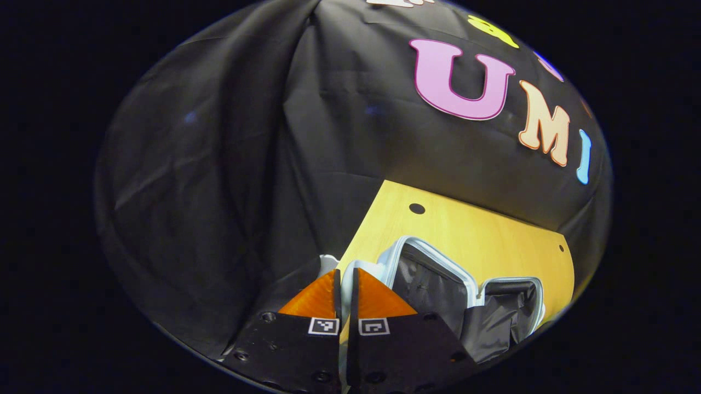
Query: Taking depth into account, what's the distance between the spot at (397, 91) and the wooden worktop near (482, 230)?
Result: 53.9 centimetres
Query: How far away from the viewer does the wooden worktop near (482, 230) sit?
Result: 41.9 centimetres
Query: Taking the spot at (231, 242) as the reference, how far behind it is the spot at (378, 181) in depth?
Result: 20.2 centimetres
